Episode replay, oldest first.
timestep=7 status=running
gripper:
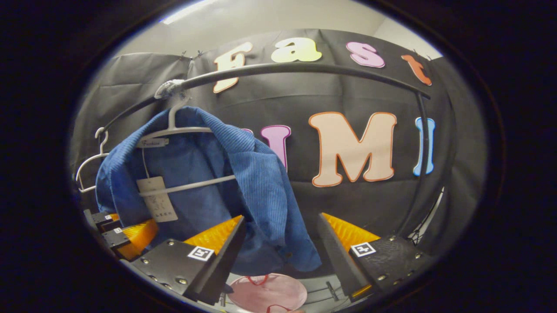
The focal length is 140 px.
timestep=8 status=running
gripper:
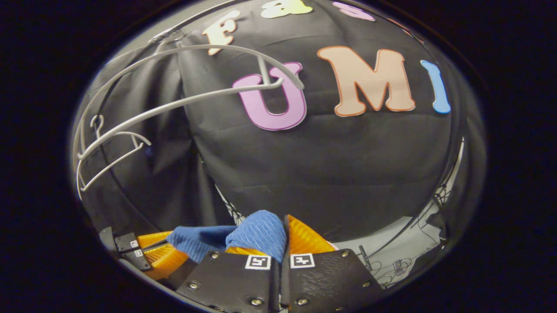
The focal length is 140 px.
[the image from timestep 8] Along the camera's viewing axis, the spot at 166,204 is 48.2cm out.
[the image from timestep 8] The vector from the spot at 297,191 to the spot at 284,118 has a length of 39.2cm.
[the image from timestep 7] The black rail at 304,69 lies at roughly 16.4cm from the camera.
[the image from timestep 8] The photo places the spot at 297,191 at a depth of 66.0cm.
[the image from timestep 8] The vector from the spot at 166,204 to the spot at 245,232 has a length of 68.9cm.
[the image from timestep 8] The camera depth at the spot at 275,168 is 62.3cm.
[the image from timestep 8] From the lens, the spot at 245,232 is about 9.7cm away.
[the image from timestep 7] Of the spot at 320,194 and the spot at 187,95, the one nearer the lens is the spot at 187,95.
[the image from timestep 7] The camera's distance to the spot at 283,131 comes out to 51.7cm.
